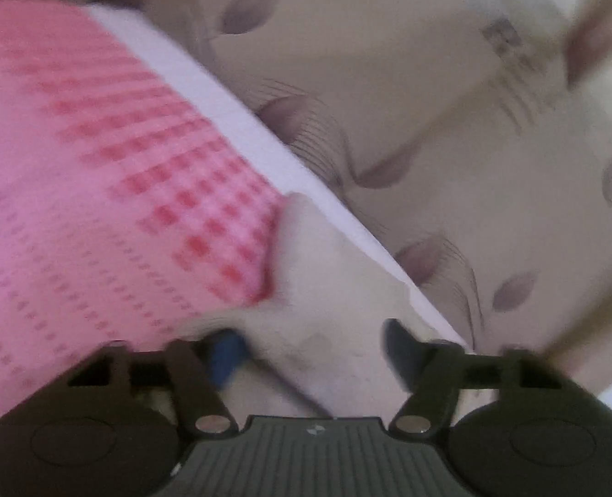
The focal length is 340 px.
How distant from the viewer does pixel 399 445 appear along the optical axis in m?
0.054

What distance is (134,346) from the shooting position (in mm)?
120

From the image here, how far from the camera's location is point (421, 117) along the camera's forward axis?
0.342 meters

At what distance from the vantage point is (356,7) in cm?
30.5

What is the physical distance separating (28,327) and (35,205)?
0.190 ft

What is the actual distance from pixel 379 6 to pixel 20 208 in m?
0.372

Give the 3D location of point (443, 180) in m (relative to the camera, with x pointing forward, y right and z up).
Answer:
(0.358, 0.154, 0.076)

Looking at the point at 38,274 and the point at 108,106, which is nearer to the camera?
the point at 38,274

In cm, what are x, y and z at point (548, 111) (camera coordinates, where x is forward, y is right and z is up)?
(29.3, 27.4, 15.4)

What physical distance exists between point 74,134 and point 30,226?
2.86 inches

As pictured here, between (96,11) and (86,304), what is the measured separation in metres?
0.339

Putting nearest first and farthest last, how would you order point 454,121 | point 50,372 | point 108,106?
1. point 50,372
2. point 108,106
3. point 454,121

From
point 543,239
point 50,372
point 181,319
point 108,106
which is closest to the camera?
point 50,372

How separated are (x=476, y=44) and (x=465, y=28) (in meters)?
0.022

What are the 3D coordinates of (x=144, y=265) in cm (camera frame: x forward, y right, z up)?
(14.8, -7.6, -0.8)

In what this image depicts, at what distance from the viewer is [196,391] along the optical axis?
0.233 ft

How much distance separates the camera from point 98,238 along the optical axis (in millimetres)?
135

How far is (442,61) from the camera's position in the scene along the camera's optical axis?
311 mm

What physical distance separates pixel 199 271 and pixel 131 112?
0.132 metres

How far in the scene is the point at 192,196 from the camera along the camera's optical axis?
8.14 inches

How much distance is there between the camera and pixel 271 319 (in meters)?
0.163

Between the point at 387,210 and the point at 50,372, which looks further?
the point at 387,210
